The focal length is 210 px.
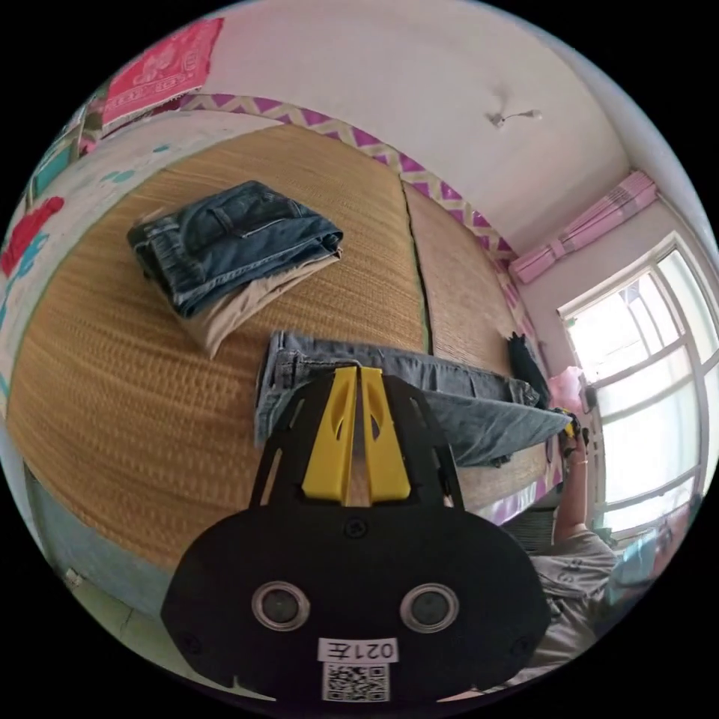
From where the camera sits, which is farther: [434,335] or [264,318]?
[434,335]

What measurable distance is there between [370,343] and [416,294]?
0.354 m

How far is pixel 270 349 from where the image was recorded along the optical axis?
1.293ft

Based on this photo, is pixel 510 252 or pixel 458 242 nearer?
pixel 458 242

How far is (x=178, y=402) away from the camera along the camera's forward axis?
0.289 m

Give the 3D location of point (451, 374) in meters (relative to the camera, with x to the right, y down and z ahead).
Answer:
(0.310, 0.029, 0.704)

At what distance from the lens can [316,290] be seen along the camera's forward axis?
0.525 m

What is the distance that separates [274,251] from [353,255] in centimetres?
32.9

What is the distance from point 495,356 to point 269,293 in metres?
1.101

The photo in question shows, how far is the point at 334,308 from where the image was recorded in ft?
1.757

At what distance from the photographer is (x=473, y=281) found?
50.52 inches

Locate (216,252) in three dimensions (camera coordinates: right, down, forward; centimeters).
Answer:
(-27.4, -21.0, 30.2)

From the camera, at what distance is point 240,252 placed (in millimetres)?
340

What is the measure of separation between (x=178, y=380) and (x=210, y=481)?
0.191 meters

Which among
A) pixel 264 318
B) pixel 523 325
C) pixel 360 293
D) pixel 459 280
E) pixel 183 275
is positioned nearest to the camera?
pixel 183 275

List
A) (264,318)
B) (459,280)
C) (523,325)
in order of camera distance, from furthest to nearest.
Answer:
(523,325)
(459,280)
(264,318)

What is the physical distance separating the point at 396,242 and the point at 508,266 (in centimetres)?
268.0

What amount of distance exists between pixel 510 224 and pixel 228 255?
3.097 metres

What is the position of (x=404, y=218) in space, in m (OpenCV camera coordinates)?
(0.247, -0.869, 1.055)

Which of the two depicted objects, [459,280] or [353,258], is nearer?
[353,258]

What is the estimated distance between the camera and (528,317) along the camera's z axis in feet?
6.832

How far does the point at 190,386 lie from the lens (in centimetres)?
30.9

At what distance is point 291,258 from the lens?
453 mm
